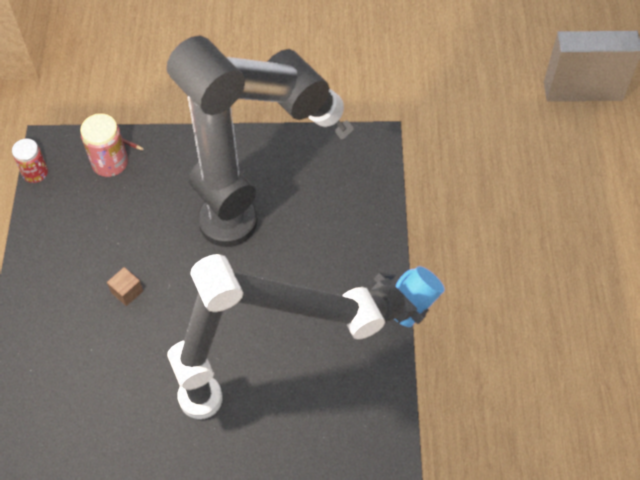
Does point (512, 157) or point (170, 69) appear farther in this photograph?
point (512, 157)

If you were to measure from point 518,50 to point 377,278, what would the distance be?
6.612 feet

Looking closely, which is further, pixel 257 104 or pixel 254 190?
pixel 257 104

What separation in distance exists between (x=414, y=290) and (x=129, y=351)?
63.8 cm

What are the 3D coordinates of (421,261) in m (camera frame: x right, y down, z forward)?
(0.343, 0.073, 3.364)

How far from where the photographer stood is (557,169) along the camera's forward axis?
3.552m

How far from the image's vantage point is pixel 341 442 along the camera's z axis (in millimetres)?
2075

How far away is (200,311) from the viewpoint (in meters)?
1.788

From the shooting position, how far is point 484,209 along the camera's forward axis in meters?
3.469

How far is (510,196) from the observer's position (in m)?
3.495

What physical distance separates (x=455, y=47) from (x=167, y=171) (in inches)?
69.86

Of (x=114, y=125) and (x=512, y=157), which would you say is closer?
(x=114, y=125)

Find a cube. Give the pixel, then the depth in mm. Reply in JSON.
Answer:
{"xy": [125, 286], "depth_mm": 2211}

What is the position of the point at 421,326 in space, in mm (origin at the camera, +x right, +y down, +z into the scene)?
(330, 281, 3239)

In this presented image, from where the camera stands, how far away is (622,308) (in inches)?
128.56

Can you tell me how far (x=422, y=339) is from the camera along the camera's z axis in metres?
3.215

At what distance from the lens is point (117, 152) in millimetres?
2365

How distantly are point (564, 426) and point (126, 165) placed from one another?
5.143 ft
